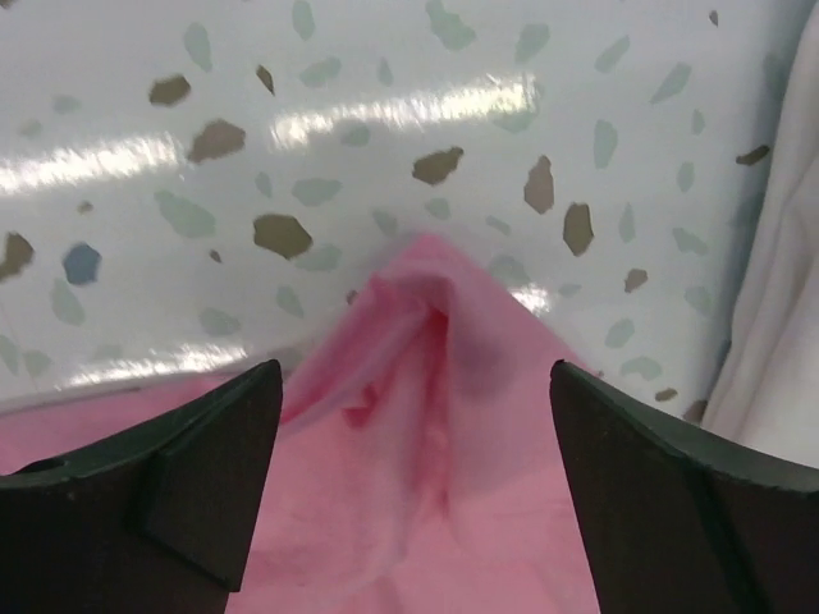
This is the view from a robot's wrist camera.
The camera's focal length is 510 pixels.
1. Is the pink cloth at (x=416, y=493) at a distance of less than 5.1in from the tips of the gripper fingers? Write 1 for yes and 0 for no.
1
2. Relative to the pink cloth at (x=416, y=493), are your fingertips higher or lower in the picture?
higher
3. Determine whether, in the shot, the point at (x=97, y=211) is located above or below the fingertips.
above
